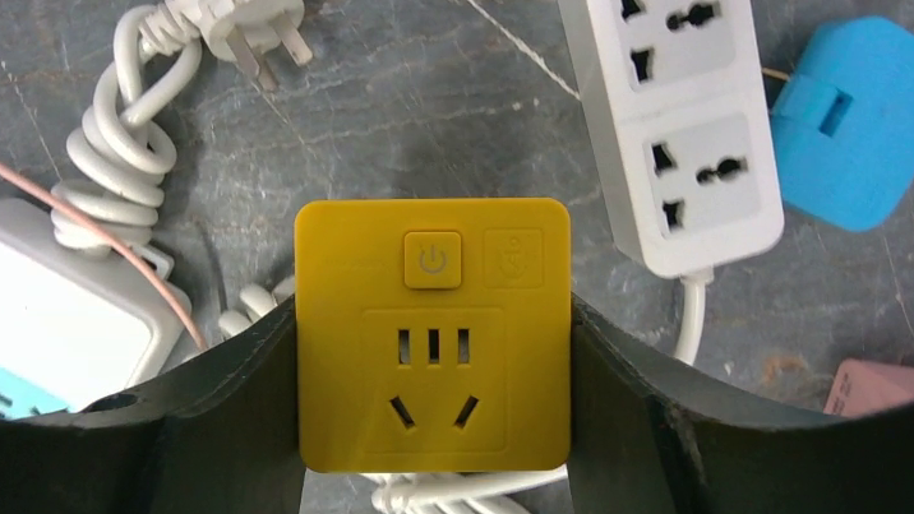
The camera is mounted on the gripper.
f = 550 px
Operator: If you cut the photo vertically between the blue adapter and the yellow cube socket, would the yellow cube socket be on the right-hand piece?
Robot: No.
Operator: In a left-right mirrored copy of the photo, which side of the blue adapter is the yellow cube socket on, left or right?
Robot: Right.
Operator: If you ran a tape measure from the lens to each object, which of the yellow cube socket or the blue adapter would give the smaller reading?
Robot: The yellow cube socket.
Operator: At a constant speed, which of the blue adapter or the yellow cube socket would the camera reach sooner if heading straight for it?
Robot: The yellow cube socket.
